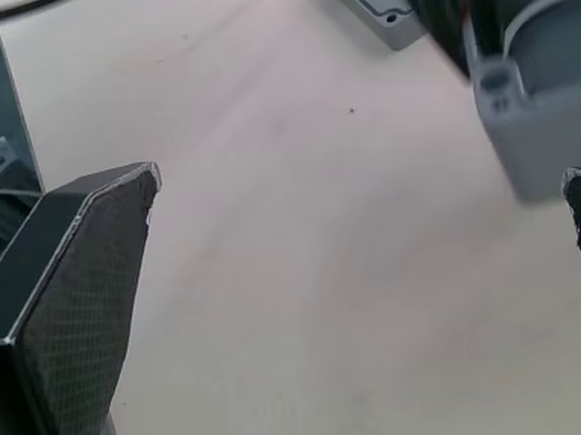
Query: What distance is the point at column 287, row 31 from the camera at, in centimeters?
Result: 30.9 cm
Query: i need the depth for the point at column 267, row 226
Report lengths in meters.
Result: 0.248 m
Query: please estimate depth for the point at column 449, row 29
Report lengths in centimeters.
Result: 14.6 cm
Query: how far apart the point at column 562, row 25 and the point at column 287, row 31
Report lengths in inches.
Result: 7.3 in
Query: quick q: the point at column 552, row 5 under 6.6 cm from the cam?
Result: Nope
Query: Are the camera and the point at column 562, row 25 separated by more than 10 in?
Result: Nope
